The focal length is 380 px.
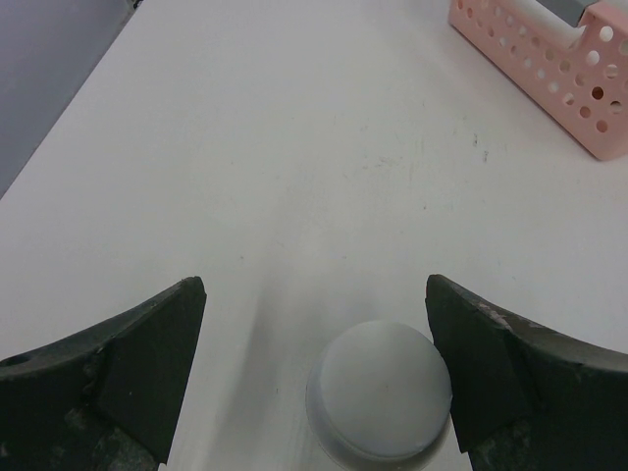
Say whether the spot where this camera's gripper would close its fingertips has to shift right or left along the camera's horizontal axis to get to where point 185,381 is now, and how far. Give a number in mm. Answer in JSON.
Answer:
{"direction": "left", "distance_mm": 43}

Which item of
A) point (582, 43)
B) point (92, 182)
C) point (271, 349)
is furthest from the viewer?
point (92, 182)

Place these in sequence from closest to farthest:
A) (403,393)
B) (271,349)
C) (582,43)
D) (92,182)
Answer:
(403,393) < (271,349) < (582,43) < (92,182)

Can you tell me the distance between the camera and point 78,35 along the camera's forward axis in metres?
0.390

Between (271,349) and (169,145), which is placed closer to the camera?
(271,349)

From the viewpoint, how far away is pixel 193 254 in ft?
0.772

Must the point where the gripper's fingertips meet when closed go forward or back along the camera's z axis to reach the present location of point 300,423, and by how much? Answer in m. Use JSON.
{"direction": "forward", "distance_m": 0.034}

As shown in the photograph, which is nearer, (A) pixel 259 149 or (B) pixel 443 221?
(B) pixel 443 221

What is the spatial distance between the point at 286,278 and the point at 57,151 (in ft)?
0.693

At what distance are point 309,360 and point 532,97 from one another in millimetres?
252

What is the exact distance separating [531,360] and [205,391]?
6.44 inches

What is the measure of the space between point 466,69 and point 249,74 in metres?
0.182

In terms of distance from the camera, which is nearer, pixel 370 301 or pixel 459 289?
pixel 459 289

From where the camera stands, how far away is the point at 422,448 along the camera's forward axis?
0.106 metres

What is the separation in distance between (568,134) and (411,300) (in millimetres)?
176

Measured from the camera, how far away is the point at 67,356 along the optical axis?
76 mm

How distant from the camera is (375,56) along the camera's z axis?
0.330m

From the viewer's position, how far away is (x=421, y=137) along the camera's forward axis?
0.277m

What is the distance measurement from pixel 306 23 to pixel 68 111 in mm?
225

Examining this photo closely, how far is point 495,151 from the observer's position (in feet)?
0.873

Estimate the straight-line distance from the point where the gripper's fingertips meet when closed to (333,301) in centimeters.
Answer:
6.9

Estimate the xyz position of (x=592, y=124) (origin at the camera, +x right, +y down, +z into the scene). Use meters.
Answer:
(0.177, -0.072, 0.246)

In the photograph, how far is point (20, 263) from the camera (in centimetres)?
23.8

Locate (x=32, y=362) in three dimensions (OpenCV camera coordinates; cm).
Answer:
(-5.5, 2.4, 7.2)

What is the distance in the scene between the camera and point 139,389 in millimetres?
94

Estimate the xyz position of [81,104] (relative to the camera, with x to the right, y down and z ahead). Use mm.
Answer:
(-199, -109, 317)

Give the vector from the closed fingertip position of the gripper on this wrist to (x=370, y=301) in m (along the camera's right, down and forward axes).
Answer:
(0.031, 0.018, 0.065)
